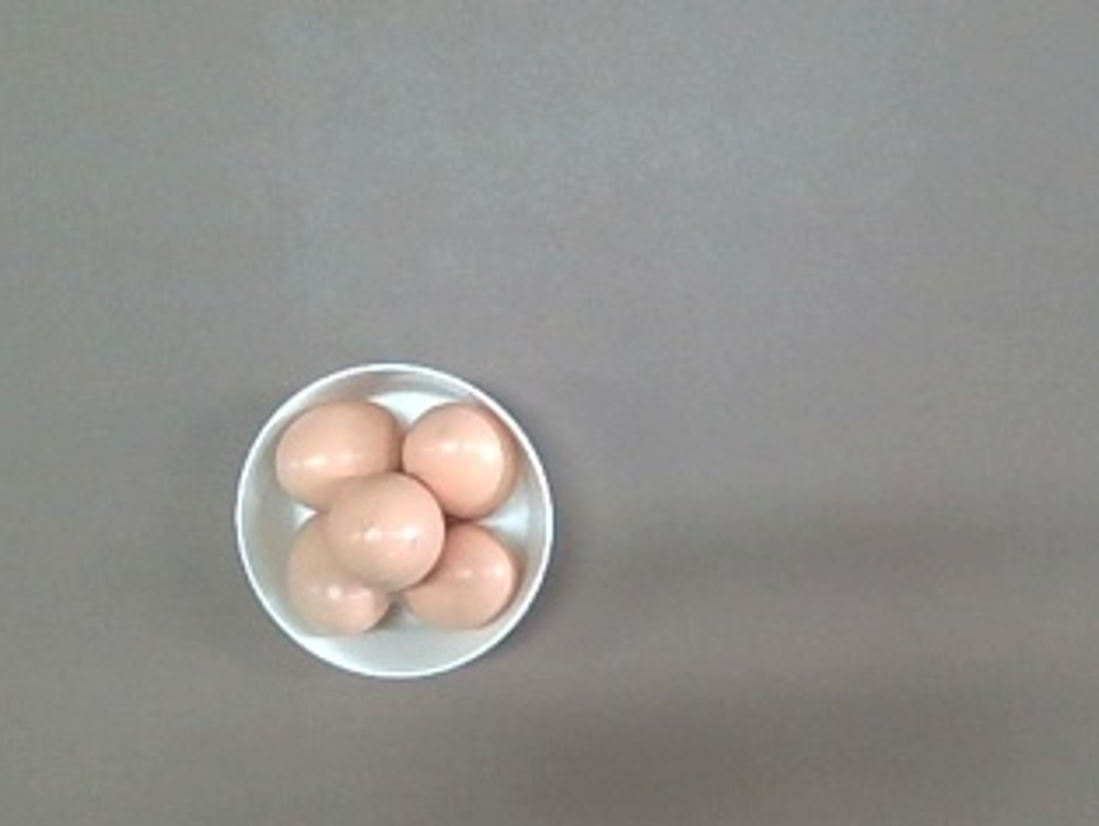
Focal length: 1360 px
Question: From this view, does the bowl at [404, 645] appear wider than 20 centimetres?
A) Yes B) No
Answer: B

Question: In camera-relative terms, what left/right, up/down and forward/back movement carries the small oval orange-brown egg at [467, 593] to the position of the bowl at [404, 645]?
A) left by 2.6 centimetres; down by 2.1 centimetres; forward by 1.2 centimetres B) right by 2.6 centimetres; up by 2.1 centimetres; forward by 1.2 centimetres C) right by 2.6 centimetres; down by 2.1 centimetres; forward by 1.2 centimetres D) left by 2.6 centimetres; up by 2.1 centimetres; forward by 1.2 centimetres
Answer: A

